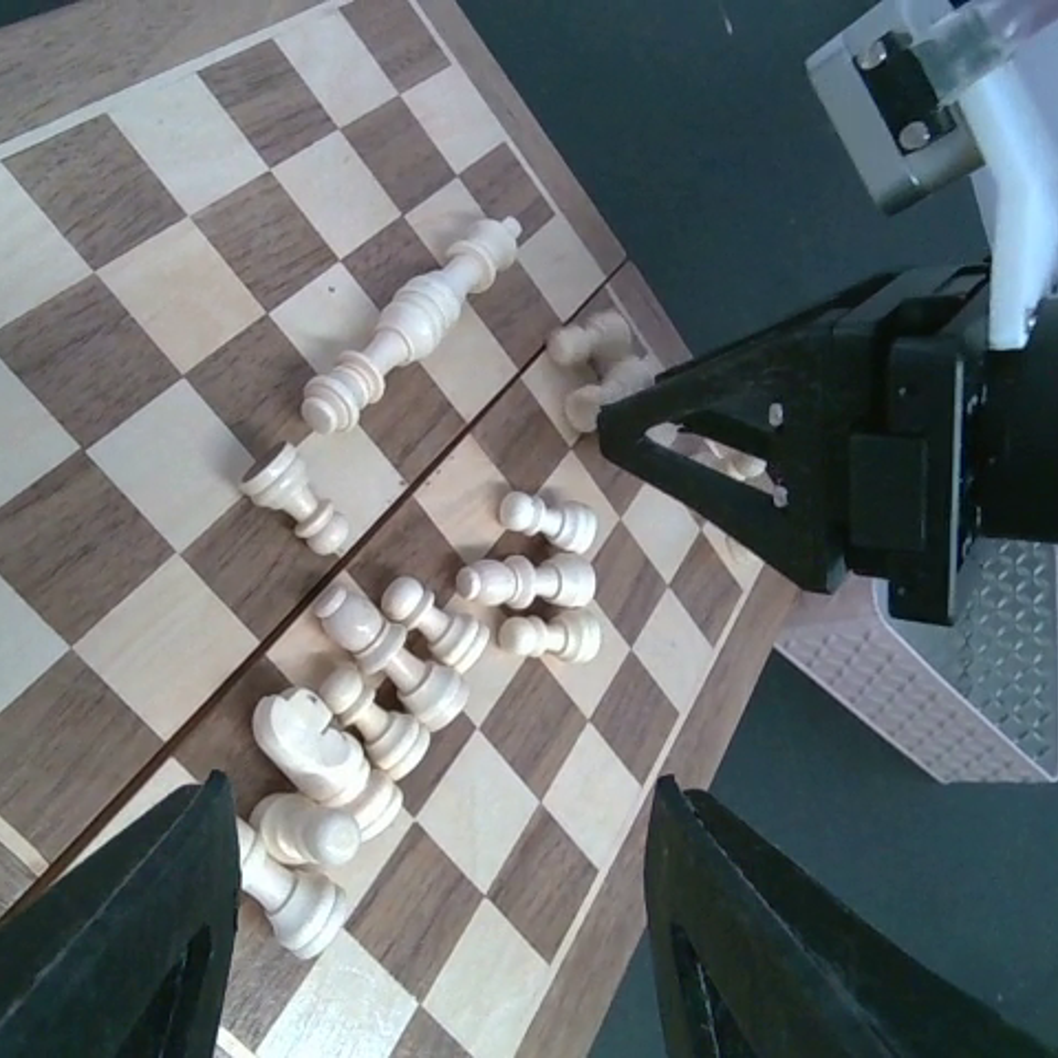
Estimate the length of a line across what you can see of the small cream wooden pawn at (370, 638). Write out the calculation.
Real size ≈ 4.3 cm
Edge pixels: (323, 598), (457, 712)
Apparent size = √((457 - 323)² + (712 - 598)²) = 176 px
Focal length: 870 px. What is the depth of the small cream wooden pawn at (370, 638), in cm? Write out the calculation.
Depth = focal length × real size / apparent size = 870 × 4.3 / 176 = 21.3 cm
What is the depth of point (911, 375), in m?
0.17
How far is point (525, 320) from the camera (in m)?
0.28
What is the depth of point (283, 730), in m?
0.18
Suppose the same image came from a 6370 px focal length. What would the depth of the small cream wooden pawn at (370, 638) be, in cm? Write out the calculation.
Depth = focal length × real size / apparent size = 6370 × 4.3 / 176 = 155.6 cm
